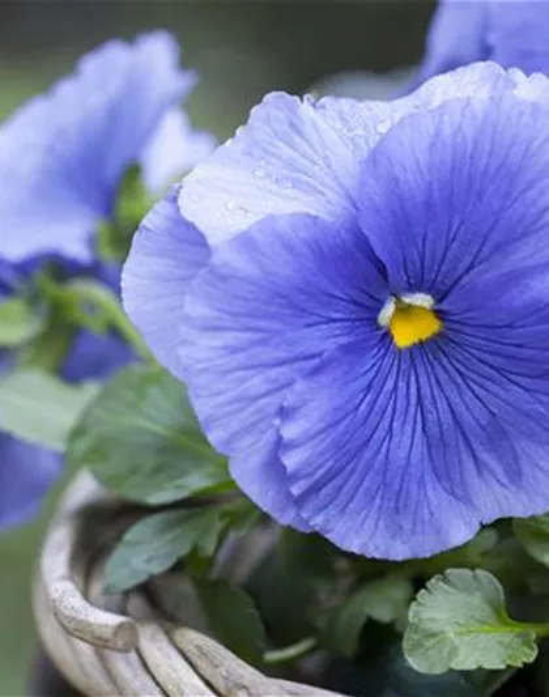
- How far away does the green leaf at pixel (147, 440) sit from the point where this was shot? Answer in m. Digits only.
= 0.410
- the green leaf at pixel (147, 440), width
Answer in m. Digits only.
= 0.021
- Which of the two, the green stem at pixel (109, 311) or the yellow flower center, is further from the camera?
= green stem
